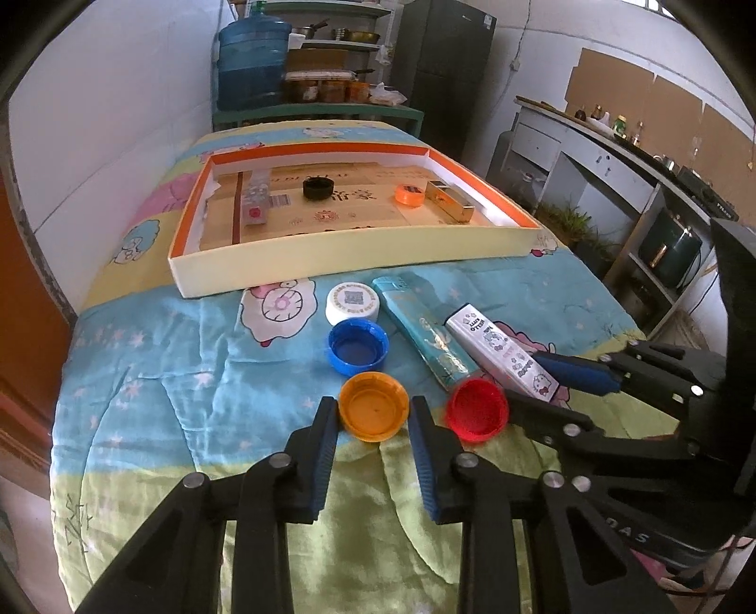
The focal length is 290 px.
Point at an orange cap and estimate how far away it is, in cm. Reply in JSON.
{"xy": [373, 404], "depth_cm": 12.3}
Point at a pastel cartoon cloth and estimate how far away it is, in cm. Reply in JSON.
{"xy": [174, 387], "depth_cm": 12.1}
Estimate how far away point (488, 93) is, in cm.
158.9
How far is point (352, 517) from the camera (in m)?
0.099
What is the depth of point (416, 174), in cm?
34.3
